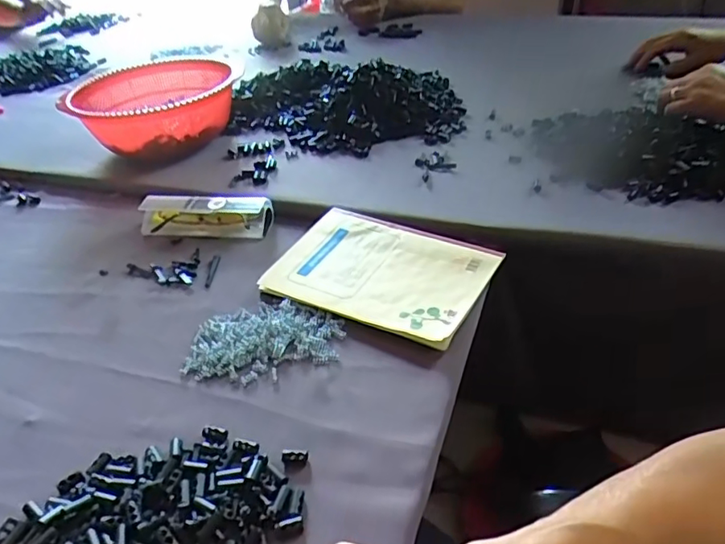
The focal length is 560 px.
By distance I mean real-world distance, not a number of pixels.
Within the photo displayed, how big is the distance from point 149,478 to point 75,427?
100 millimetres

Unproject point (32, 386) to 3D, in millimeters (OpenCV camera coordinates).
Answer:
(-290, 101, 510)

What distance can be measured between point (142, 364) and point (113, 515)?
151 mm

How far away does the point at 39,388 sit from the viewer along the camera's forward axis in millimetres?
508

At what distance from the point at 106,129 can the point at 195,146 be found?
0.114 m

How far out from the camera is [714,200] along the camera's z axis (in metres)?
0.591

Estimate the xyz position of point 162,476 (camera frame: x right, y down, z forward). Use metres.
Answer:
(-0.142, 0.146, 0.409)

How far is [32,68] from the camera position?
1.231m

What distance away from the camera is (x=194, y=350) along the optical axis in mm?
515

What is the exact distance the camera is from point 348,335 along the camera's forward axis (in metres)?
0.510

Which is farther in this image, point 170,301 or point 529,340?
point 529,340

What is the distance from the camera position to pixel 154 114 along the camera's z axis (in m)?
0.741

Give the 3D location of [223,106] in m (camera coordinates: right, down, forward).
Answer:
(-0.216, -0.258, 0.888)

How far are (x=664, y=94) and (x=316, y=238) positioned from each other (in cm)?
50.1

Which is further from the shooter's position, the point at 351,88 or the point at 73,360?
the point at 351,88

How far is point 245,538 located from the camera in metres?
0.362

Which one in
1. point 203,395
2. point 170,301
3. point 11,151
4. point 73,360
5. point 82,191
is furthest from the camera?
point 11,151

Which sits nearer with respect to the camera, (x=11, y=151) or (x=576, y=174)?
(x=576, y=174)

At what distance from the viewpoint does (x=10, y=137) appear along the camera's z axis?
3.192ft

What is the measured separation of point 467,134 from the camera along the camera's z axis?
0.800 m

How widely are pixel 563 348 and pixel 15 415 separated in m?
0.577

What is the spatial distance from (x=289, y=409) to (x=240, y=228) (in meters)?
0.280

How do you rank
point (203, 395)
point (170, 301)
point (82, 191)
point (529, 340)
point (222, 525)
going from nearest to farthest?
1. point (222, 525)
2. point (203, 395)
3. point (170, 301)
4. point (529, 340)
5. point (82, 191)
